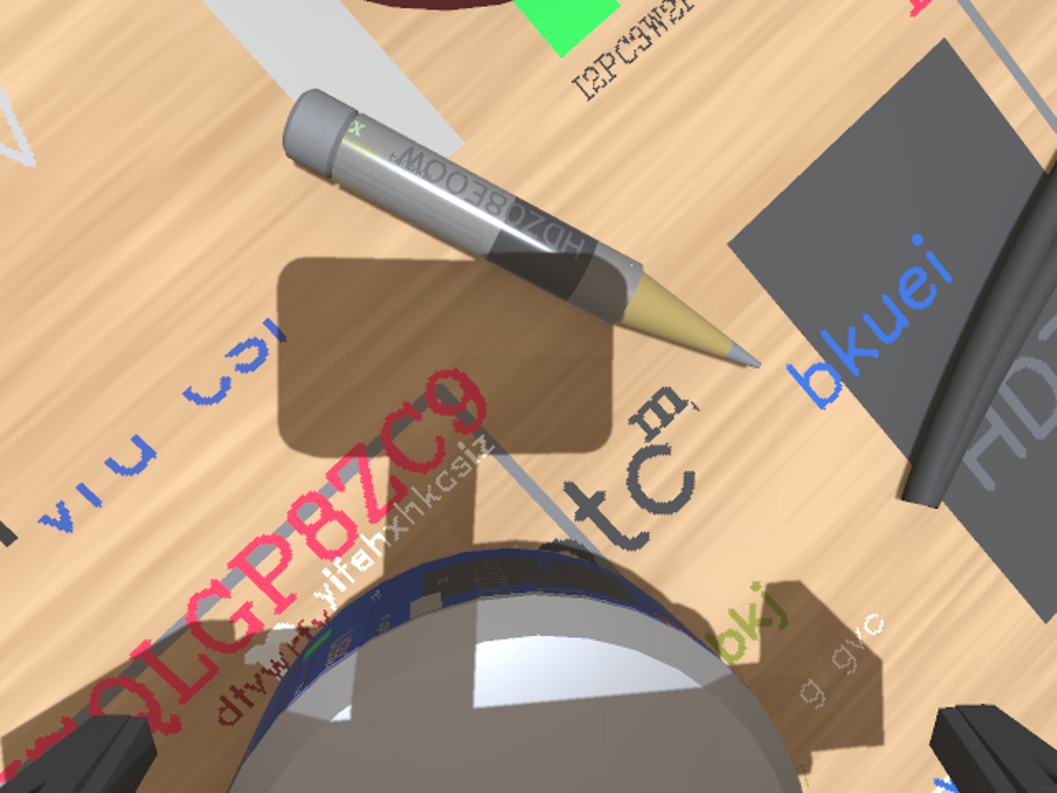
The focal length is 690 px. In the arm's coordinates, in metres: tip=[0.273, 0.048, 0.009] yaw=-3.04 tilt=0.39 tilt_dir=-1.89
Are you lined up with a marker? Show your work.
Marker: at (491, 222)
Spot straight below the gripper: (533, 707)
Gap right in the picture: about -0.001 m
Gap up in the picture: about 0.067 m
Picture right, in the arm's axes = (cos(yaw), sin(yaw)) = (cos(-3.04), sin(-3.04)) = (-0.995, -0.101)
Picture up, in the arm's axes = (-sin(yaw), cos(yaw)) = (0.101, -0.995)
Move = gap right * picture right + gap up * picture up = -0.001 * (-0.995, -0.101) + 0.067 * (0.101, -0.995) = (0.008, -0.067) m
Target = tip + move = (0.273, 0.048) + (0.008, -0.067) = (0.281, -0.019) m
Length of the move = sqrt(0.008^2 + (-0.067)^2) = 0.067 m
Lined up (within 0.02 m)? 0.067 >= 0.02, so no
